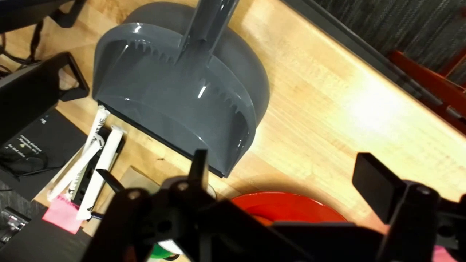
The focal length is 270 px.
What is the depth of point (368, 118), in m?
0.336
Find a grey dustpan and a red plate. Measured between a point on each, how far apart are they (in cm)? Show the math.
Grey dustpan: pixel (174, 83), depth ≈ 35.6 cm
Red plate: pixel (288, 203), depth ≈ 40.7 cm
Gap in the image plane ≈ 23.8 cm
Depth gap = 40.7 − 35.6 = 5.1 cm
Straight-line distance = √(gap in the image plane² + depth gap²) = √(23.8² + 5.1²) = 24.3 cm
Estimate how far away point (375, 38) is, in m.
1.204
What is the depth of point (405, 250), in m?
0.072
